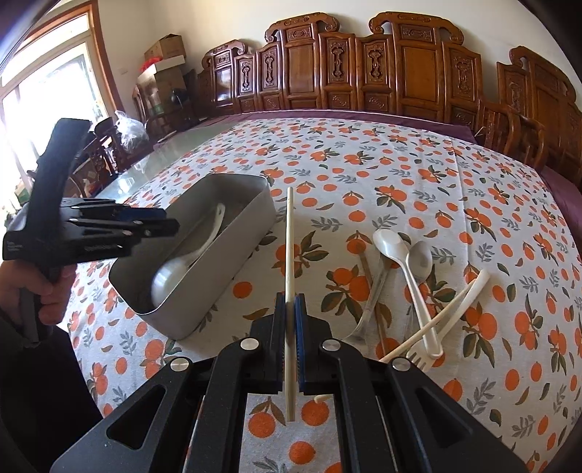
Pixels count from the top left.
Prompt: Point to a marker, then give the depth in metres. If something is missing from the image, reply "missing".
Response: missing

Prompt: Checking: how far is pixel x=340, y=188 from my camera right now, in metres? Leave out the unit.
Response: 0.313

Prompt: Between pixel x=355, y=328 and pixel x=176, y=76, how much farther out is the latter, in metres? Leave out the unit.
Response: 1.200

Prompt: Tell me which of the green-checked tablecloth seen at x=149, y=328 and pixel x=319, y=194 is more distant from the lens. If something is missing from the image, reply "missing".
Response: missing

